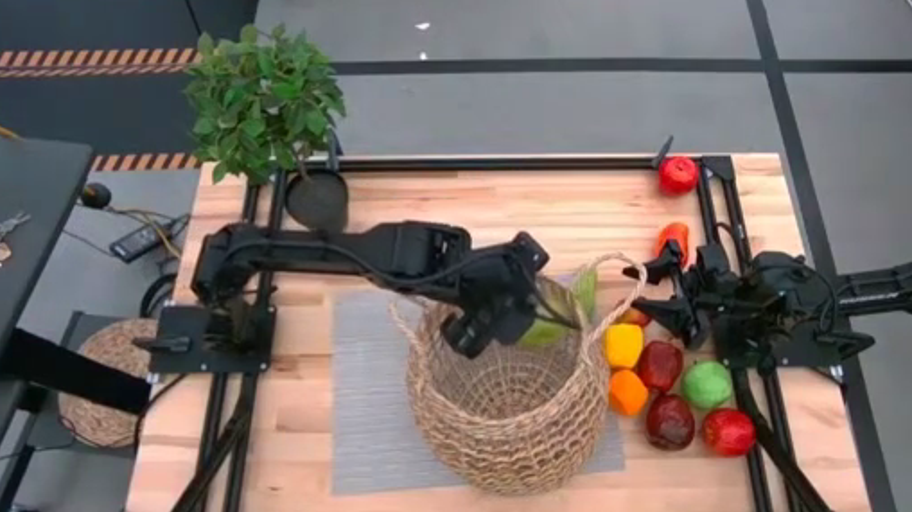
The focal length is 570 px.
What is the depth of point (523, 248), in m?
0.649
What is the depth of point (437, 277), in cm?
66.4
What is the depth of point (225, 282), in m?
0.660
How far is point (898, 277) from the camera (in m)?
0.830
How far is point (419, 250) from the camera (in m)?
0.617
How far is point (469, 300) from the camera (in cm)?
69.2
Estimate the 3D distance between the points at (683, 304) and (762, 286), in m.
0.110
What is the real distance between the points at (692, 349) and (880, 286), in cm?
30.3
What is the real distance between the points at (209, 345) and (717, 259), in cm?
78.4
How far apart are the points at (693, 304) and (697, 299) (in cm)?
1.0
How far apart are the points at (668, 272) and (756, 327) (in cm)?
18.0
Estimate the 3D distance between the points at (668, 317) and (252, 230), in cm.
56.7
